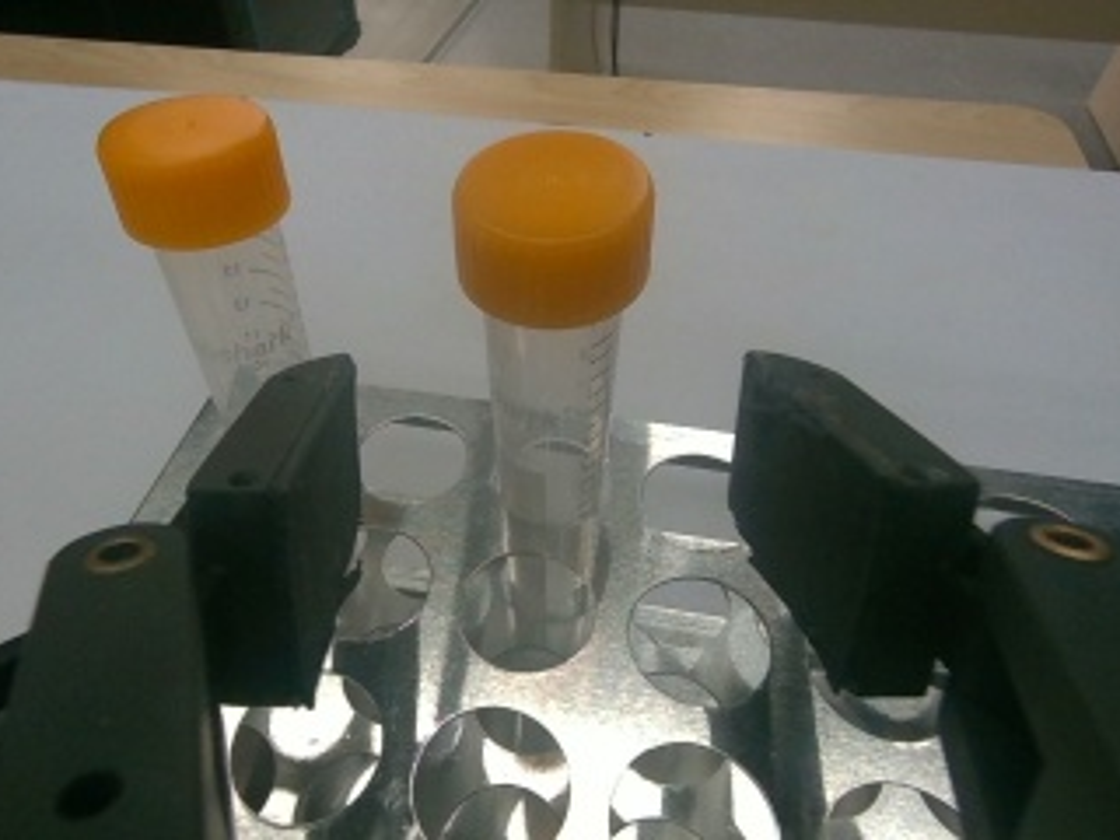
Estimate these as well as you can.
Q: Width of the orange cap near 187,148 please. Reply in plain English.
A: 19 mm wide.
